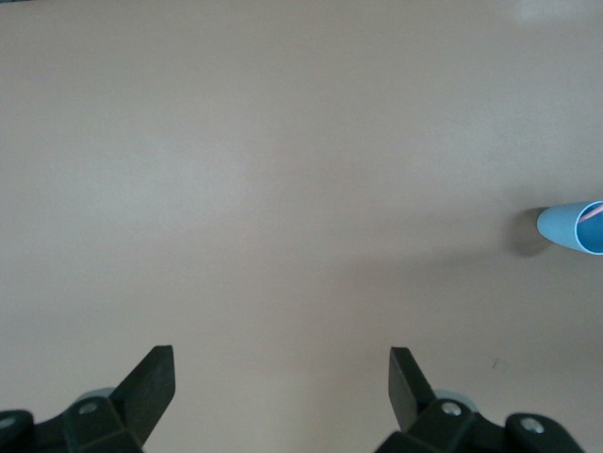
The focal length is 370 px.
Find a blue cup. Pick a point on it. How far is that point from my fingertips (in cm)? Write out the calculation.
Where the fingertips would meet: pixel (281, 368), depth ≈ 16.4 cm
Blue cup: pixel (574, 228), depth ≈ 51.8 cm
Ahead = object depth − fingertip depth = 51.8 − 16.4 = 35.4 cm
Right of the fingertips ≈ 39.7 cm
Down from the fingertips ≈ -6.5 cm
Straight-line distance = √(ahead² + right² + down²) = √(35.4² + 39.7² + (-6.5)²) = 53.6 cm
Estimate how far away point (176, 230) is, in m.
0.610
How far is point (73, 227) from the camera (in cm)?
60.7
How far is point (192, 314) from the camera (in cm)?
62.3
